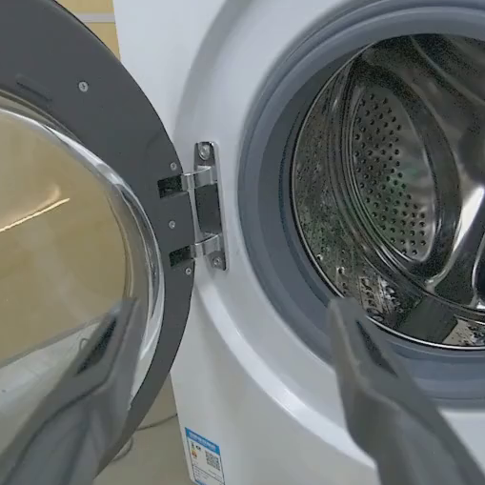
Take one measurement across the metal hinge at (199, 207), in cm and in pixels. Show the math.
Actual size ≈ 11.4 cm
Opposite edges: (194, 150), (204, 257)
Size in the image = sqrt((204 - 194)^2 + (257 - 150)^2) = 107 px
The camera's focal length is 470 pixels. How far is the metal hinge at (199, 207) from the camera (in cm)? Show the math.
Distance = focal length * actual size / size in the image = 470 * 11.4 / 107 = 50.1 cm
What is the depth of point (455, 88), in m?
0.642
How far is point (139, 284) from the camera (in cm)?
47.2
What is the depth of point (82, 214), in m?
0.427
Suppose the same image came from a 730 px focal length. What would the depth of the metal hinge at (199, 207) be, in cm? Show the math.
Distance = focal length * actual size / size in the image = 730 * 11.4 / 107 = 77.8 cm
